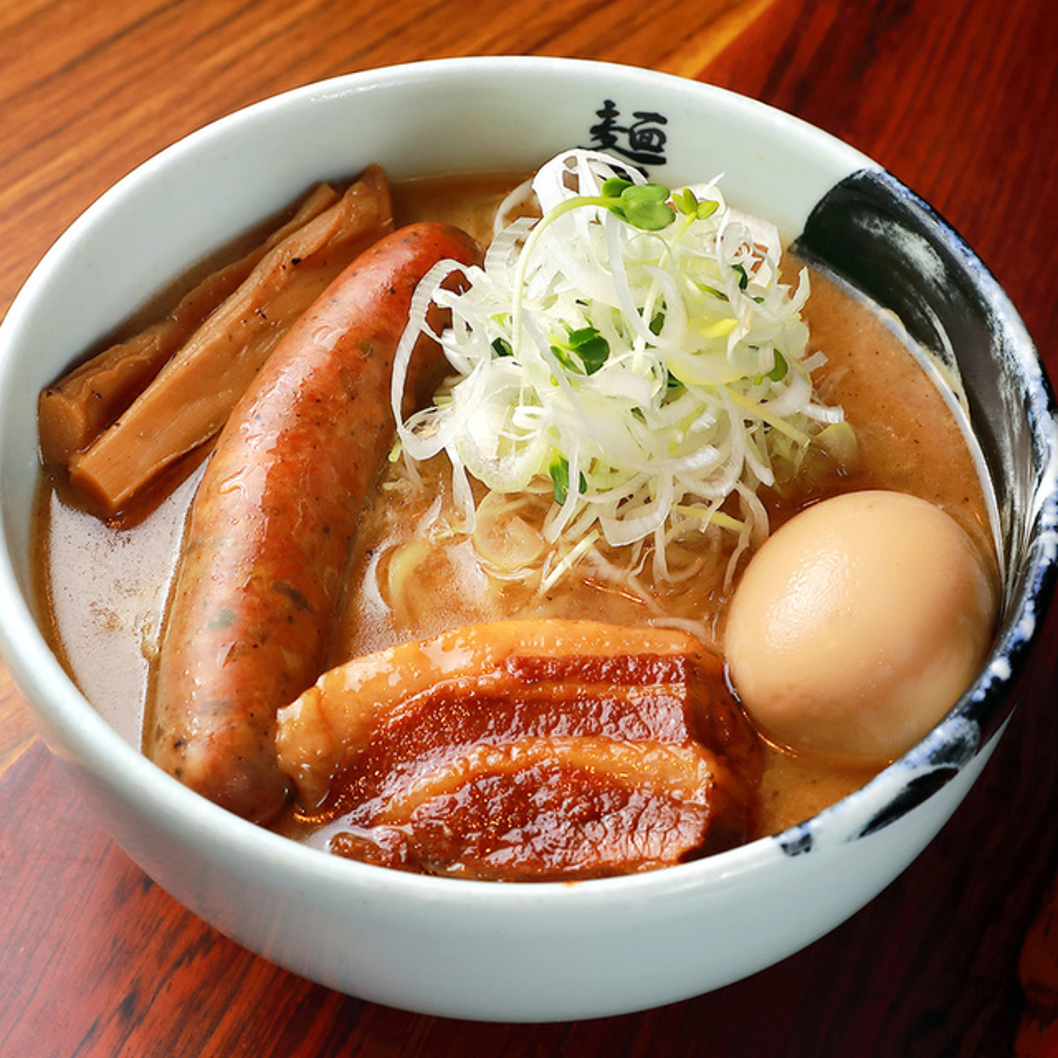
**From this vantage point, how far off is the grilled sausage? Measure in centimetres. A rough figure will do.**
Approximately 35 cm.

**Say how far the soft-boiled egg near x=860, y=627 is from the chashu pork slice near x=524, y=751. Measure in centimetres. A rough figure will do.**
Approximately 6 cm.

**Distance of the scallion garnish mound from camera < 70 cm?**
Yes.

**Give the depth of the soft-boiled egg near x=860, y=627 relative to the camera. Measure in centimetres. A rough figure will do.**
Approximately 33 cm.

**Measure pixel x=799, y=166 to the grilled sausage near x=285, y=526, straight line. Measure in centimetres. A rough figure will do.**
Approximately 13 cm.

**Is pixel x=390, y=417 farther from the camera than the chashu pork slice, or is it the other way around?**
Pixel x=390, y=417.

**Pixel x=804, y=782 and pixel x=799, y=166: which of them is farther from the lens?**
Pixel x=799, y=166.

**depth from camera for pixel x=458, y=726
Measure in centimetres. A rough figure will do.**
Approximately 33 cm.

